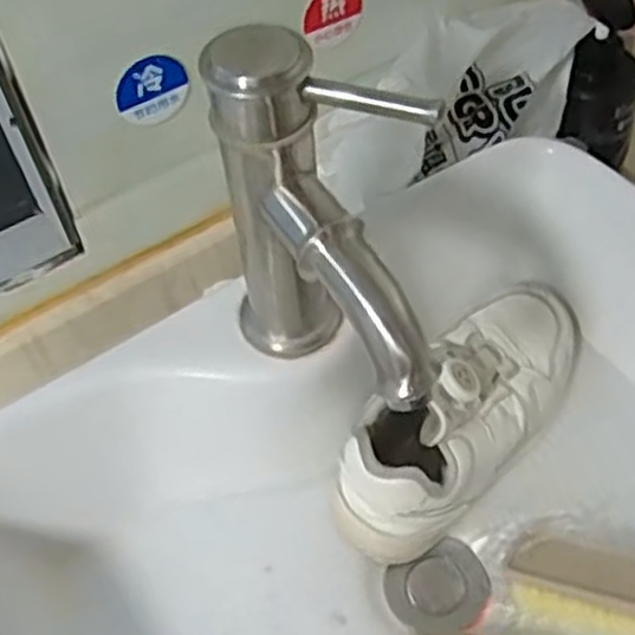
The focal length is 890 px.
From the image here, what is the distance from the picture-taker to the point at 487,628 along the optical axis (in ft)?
1.673

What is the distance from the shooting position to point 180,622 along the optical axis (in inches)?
20.58

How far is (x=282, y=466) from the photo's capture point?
22.27 inches

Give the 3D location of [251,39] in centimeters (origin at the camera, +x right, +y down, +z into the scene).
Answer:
(-2.8, -11.9, 37.6)

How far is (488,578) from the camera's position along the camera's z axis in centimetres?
52.5

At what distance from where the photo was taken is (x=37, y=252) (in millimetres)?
625

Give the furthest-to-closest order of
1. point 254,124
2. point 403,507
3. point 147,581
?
point 147,581 > point 403,507 > point 254,124

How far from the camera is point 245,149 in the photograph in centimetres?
39.3

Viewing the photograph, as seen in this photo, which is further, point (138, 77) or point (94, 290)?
point (94, 290)

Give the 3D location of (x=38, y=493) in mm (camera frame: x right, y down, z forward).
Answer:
(-160, 101, 519)

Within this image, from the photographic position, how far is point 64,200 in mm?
586

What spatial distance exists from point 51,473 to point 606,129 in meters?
0.477

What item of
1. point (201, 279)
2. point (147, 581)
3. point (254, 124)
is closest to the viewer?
point (254, 124)

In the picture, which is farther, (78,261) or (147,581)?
(78,261)

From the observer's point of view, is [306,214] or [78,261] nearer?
[306,214]

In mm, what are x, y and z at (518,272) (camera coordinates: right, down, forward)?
(143, -32, 628)

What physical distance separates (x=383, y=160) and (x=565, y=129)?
0.179 metres

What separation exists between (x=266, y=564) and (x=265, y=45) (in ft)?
1.032

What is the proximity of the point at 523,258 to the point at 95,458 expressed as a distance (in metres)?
0.317

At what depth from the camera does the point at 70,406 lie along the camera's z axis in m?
0.510

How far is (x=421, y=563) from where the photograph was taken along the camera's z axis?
0.538 m

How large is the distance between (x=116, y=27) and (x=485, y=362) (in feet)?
1.002

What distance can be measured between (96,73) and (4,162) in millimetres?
104
